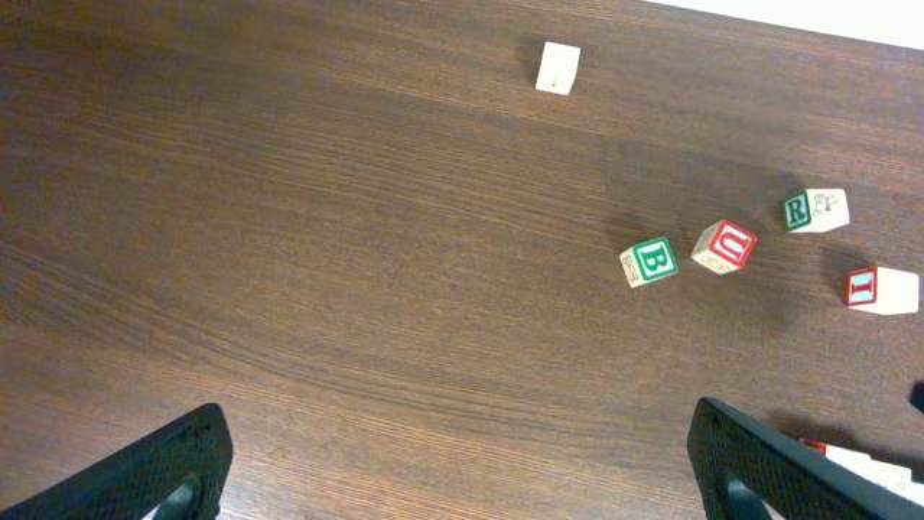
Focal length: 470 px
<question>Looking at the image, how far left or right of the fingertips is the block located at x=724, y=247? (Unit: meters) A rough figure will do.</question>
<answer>right 0.21 meters</answer>
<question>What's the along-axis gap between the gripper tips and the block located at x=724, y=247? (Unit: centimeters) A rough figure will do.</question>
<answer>27 centimeters</answer>
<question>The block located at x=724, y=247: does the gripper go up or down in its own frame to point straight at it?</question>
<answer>down</answer>
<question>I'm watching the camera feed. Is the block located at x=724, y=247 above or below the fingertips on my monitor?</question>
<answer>above</answer>
